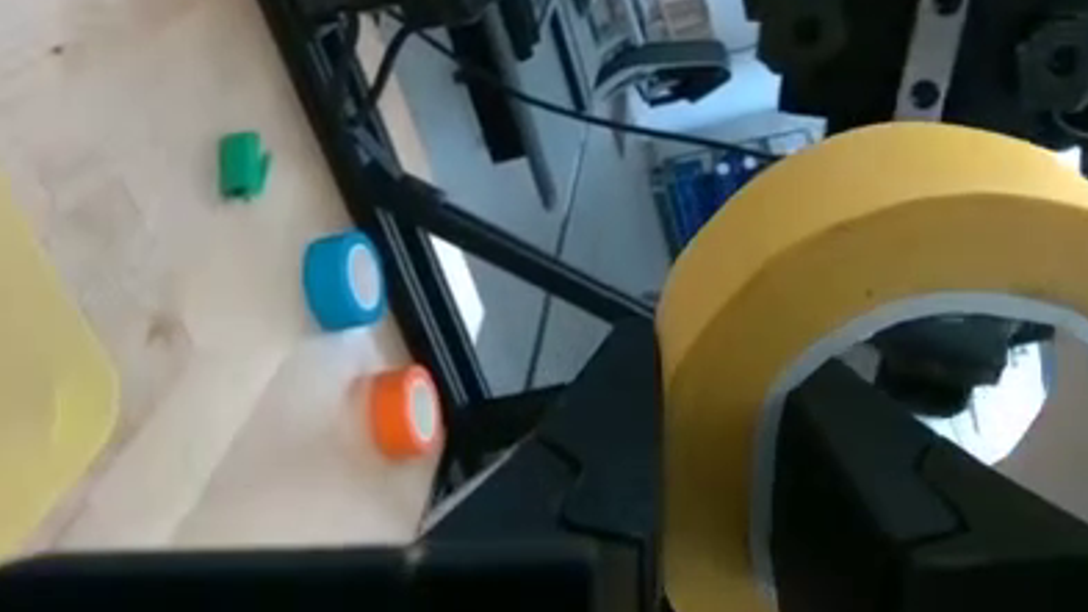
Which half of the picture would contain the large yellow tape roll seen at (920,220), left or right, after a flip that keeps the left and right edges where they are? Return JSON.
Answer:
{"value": "right"}
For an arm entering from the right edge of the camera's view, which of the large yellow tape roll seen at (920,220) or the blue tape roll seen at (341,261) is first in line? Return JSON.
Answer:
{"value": "the large yellow tape roll"}
